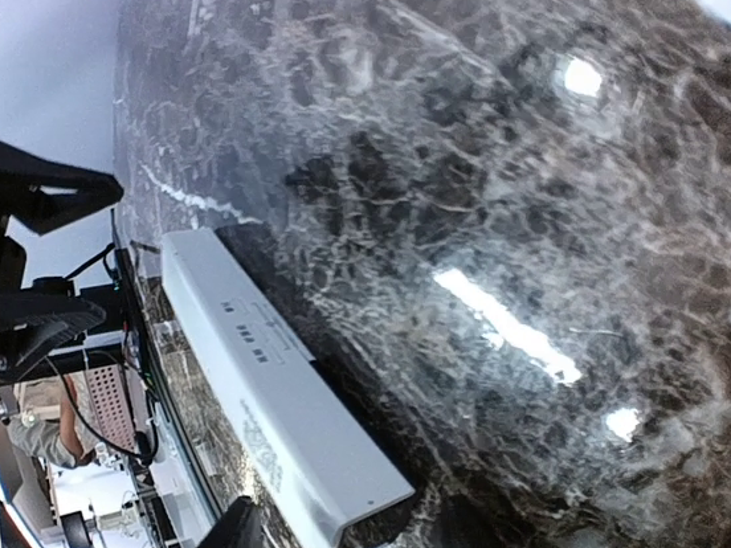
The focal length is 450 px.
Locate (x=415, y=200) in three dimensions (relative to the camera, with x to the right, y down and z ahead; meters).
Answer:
(0.010, -0.015, 0.092)

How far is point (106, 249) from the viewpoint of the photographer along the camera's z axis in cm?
66.3

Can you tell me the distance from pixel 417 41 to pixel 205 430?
0.282 m

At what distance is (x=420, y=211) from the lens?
91 millimetres

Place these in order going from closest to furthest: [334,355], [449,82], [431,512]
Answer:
[449,82], [431,512], [334,355]

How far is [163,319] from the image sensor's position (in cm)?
34.7

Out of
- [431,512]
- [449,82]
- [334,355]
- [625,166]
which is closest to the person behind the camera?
[625,166]

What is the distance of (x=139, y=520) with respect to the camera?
2.598m

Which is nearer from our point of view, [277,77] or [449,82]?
[449,82]

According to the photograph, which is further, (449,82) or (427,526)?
(427,526)

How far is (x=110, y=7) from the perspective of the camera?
47.9 centimetres

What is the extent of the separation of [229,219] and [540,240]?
0.464 feet

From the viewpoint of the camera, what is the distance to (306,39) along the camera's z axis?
4.56 inches

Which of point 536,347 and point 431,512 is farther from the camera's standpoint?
point 431,512

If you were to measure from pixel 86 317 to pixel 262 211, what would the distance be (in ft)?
0.260

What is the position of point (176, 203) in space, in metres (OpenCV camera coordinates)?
(-0.114, -0.043, 0.256)

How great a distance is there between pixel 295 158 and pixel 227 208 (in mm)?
66

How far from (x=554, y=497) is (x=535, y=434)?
0.50 inches

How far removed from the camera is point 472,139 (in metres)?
0.077

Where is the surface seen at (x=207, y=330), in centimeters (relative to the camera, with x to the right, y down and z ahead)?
(-5.1, 1.8, 13.8)

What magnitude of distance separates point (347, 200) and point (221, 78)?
0.104 m

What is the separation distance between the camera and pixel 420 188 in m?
0.090

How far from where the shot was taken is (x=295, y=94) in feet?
0.409
